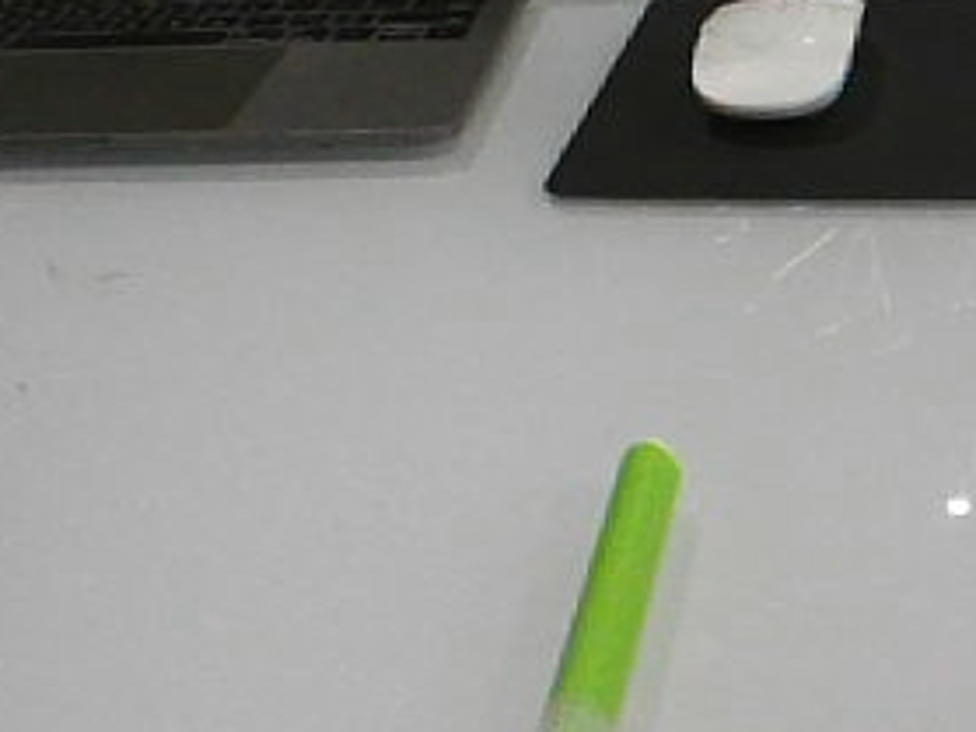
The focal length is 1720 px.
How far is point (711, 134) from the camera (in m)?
0.61
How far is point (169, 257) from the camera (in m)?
0.56
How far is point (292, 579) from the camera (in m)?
0.41
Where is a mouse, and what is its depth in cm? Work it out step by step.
Pixel: (774, 57)
Opposite edges: (694, 54), (851, 54)
Span in the image = 851 - 694 = 157 px
Actual span ≈ 5.7 cm
Distance = focal length × actual span / span in the image = 1720 × 5.7 / 157 = 62.4 cm
